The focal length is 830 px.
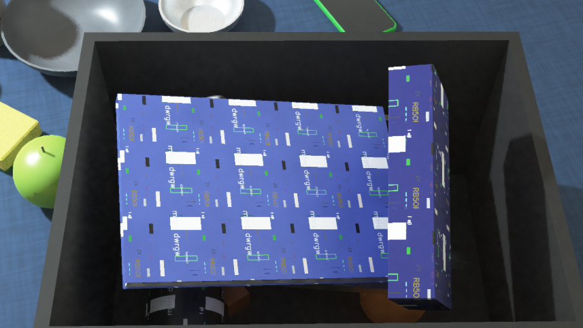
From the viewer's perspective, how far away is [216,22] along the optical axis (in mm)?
1065

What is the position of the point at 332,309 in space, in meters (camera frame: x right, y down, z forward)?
(0.041, 0.147, 0.835)

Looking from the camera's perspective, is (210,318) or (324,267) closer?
(324,267)

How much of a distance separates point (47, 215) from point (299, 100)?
12.08 inches

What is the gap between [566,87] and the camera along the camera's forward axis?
101.8cm

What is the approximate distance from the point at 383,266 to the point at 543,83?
436 mm

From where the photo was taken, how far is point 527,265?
709mm

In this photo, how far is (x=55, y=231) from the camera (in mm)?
632

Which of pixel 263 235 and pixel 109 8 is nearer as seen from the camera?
pixel 263 235

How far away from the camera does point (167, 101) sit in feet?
2.342

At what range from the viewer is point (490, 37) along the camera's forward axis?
0.760 metres

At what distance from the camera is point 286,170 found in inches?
28.28

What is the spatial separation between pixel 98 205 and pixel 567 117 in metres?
0.565

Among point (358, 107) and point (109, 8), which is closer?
point (358, 107)

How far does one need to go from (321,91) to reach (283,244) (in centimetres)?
19.1

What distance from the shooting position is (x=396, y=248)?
0.627 metres

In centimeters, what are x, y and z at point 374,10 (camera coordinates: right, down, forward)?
(10.8, -20.0, 107.7)
